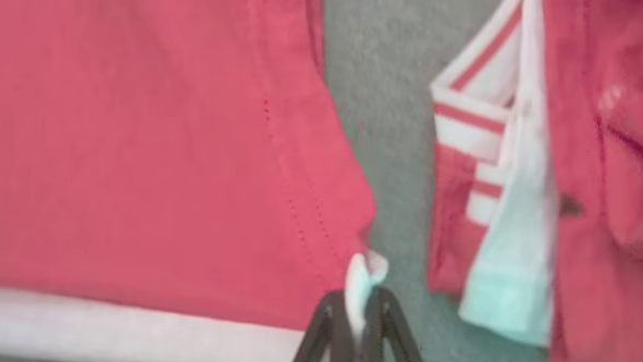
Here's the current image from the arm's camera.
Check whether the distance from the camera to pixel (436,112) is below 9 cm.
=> no
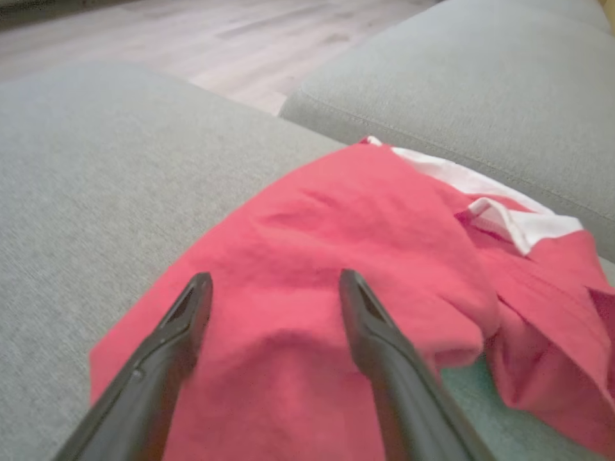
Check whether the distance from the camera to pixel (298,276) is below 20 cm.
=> yes
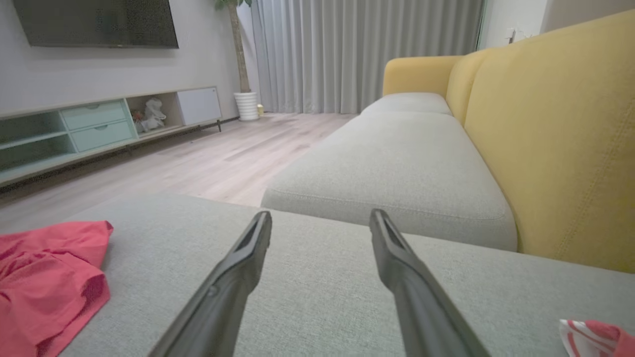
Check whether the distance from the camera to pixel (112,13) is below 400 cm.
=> yes
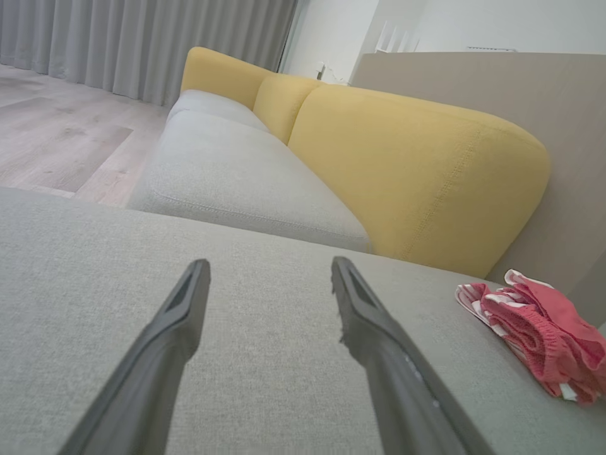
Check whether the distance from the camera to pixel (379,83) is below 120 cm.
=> no
